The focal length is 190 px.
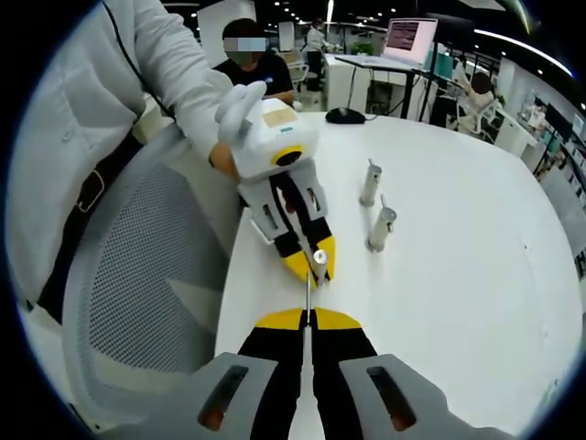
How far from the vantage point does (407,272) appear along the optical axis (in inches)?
8.46

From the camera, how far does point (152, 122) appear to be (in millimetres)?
1205

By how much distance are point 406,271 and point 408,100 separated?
2.835 feet

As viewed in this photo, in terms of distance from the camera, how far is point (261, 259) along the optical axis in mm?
238

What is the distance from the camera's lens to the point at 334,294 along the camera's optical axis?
0.681 feet

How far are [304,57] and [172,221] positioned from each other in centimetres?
357.9

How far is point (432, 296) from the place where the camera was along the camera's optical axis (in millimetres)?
191

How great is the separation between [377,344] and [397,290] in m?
0.070

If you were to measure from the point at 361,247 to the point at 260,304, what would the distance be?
5.62 inches

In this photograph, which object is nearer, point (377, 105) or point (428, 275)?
point (428, 275)

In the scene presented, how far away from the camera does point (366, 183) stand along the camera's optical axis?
0.839ft

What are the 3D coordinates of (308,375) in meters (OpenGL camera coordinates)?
(0.007, -0.154, -0.154)

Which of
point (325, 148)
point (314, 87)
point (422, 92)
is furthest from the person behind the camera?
point (314, 87)

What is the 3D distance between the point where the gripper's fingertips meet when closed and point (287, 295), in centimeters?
8.9

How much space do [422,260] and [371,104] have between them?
238.3 centimetres

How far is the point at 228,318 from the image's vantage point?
194 mm

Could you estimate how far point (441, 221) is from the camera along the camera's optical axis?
258 mm

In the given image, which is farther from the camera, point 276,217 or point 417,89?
point 417,89

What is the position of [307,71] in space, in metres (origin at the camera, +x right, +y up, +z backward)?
(0.079, 2.116, -2.074)

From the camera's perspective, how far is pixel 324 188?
12.21 inches

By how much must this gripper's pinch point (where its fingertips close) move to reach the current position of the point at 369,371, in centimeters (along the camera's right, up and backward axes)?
(1.9, 1.1, 7.6)

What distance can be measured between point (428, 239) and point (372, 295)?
127mm

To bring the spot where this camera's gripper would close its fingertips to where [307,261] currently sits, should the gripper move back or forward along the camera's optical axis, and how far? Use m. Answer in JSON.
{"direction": "forward", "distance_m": 0.070}

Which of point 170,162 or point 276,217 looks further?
point 170,162

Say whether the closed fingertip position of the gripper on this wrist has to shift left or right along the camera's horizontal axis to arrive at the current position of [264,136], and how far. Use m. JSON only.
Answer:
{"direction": "left", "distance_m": 0.028}

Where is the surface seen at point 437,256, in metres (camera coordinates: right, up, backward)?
(0.192, -0.045, -0.224)

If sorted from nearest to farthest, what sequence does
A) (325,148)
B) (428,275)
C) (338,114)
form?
(428,275) → (325,148) → (338,114)
